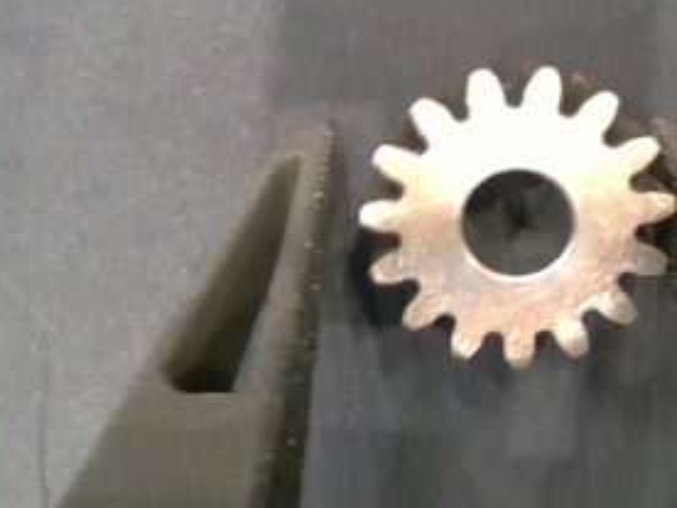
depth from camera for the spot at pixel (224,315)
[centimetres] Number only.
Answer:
8.8
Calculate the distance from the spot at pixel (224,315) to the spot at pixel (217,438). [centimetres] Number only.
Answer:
1.9
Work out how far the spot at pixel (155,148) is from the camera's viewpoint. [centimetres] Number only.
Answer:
13.5
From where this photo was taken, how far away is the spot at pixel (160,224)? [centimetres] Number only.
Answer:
13.9
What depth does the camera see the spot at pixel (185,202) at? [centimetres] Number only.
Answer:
13.7
